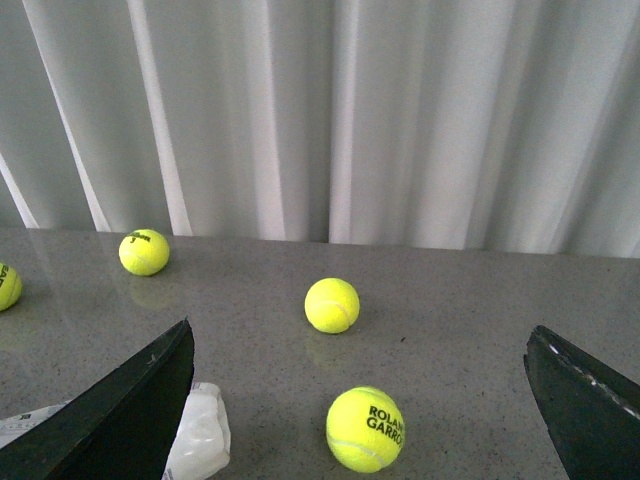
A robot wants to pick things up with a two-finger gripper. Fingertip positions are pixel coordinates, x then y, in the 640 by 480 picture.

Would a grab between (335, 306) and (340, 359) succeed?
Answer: No

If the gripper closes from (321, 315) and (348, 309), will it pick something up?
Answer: No

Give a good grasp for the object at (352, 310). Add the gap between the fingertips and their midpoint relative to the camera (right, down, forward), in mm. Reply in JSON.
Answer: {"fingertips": [[298, 310], [366, 307]], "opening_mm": 82, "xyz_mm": [15, 78, 486]}

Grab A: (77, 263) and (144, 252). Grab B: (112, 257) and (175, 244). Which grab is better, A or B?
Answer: B

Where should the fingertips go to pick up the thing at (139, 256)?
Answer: [[115, 259], [171, 244]]

